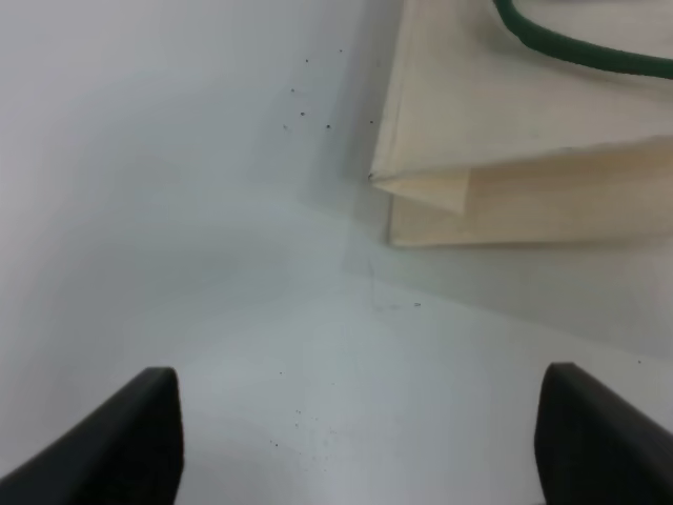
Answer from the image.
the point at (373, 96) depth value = 51 cm
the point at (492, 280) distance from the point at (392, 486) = 15 cm
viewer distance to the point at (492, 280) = 42 cm
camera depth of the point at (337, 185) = 46 cm
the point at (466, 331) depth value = 40 cm
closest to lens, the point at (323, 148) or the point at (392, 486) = The point at (392, 486)
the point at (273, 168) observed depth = 48 cm
